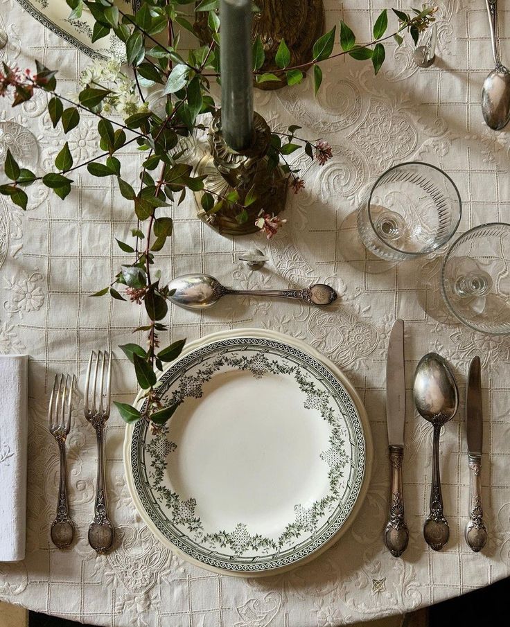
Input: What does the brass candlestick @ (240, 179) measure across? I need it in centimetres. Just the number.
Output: 8.7
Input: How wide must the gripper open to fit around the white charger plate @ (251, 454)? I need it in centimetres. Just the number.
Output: 25.2
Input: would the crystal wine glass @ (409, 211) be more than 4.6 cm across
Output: yes
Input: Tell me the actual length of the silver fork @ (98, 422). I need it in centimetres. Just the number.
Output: 20.7
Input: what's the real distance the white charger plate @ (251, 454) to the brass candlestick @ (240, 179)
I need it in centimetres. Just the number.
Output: 28.2
